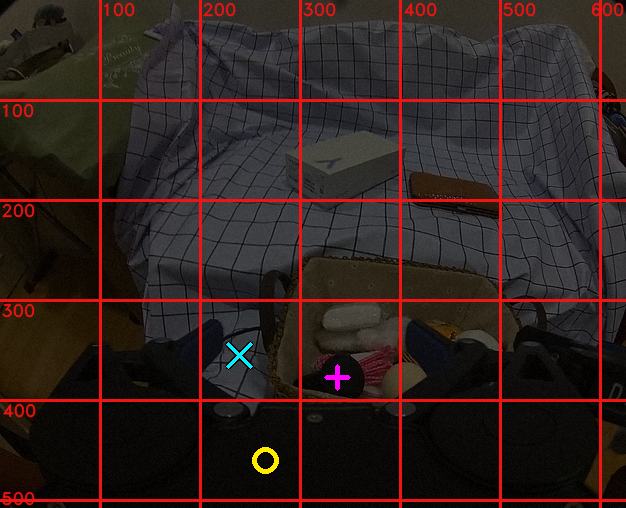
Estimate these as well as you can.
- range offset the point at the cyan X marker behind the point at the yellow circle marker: 24.4 centimetres
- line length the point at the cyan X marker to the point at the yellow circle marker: 26.3 centimetres
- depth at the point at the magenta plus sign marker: 20.5 centimetres
